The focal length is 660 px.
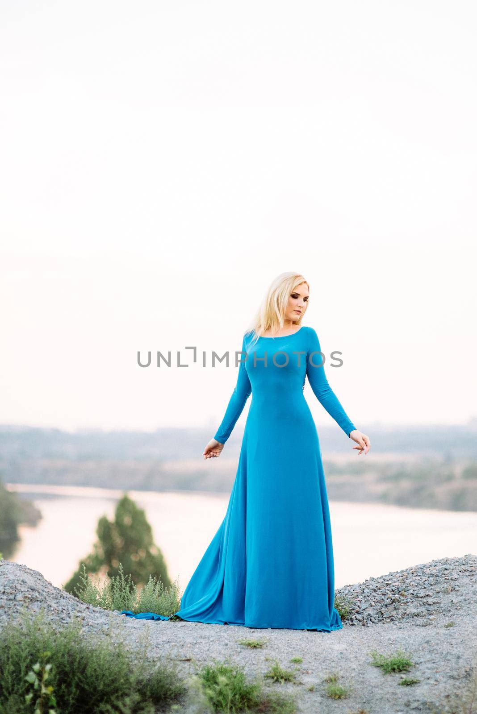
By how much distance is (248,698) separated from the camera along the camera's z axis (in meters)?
3.67

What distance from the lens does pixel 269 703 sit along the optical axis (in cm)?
371

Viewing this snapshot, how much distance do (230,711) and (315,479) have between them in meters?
2.10

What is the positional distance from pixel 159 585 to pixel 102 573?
677 cm

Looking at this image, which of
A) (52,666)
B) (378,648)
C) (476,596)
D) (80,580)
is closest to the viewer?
(52,666)

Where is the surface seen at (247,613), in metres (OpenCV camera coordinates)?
(0.07, 2.06, 5.27)

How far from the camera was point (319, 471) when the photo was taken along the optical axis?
17.9 ft

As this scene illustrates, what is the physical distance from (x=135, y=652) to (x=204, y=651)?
493mm

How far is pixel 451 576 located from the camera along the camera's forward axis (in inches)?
256

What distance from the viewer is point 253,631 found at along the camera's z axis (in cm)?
502

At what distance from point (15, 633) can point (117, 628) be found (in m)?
1.00

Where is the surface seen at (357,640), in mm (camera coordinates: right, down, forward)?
(893, 2134, 4938)

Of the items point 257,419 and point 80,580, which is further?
point 80,580

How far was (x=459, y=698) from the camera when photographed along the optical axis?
3.78 meters

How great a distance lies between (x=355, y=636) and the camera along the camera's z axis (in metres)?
5.11

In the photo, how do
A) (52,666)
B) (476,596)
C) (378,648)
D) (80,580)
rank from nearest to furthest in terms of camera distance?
(52,666)
(378,648)
(476,596)
(80,580)

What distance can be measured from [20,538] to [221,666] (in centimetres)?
1527

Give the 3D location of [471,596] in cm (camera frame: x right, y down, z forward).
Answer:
(210, 216, 590)

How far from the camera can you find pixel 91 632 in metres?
4.48

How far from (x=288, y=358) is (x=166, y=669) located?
98.3 inches

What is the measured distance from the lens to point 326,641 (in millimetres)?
4809

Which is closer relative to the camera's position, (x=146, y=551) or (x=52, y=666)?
(x=52, y=666)

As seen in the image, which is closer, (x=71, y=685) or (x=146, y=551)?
(x=71, y=685)
